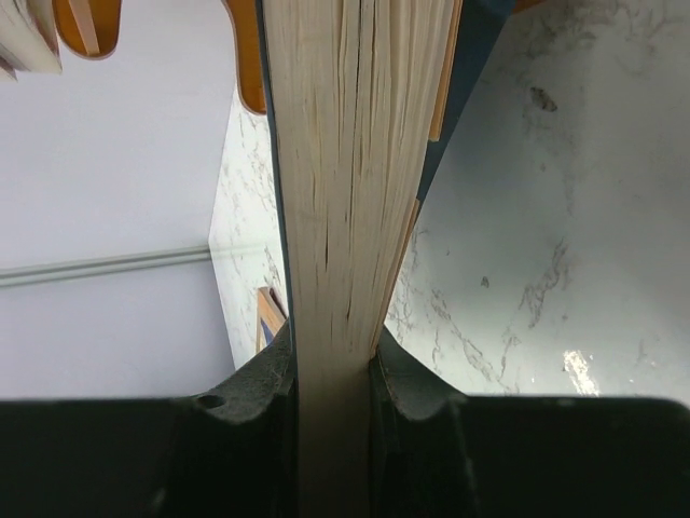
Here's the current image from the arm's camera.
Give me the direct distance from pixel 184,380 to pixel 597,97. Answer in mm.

897 millimeters

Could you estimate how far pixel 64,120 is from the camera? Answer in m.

0.53 meters

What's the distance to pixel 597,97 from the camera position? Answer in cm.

14 centimeters

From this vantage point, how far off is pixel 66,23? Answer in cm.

30 centimeters

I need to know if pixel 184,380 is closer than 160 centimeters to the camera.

Yep

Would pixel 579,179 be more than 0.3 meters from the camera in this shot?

Nope

